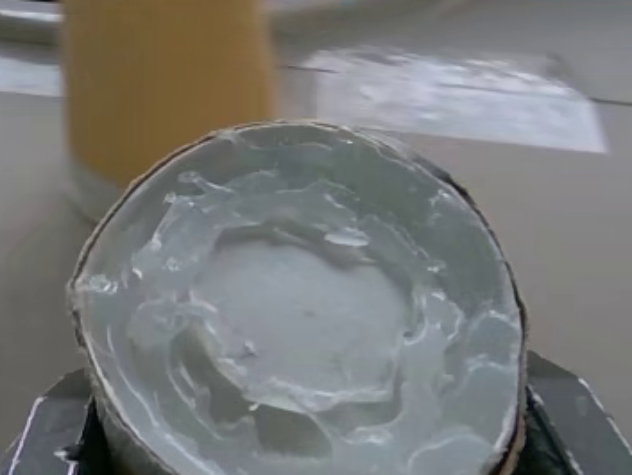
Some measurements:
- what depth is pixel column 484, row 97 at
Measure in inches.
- 11.2 inches
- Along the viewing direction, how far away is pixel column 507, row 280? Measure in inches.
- 3.1 inches
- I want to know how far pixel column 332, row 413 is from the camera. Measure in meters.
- 0.070 meters
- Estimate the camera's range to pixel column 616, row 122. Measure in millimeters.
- 276 millimeters
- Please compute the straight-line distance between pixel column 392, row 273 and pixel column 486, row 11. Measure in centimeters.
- 27.3 centimeters
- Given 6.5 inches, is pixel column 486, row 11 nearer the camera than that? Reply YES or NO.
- NO
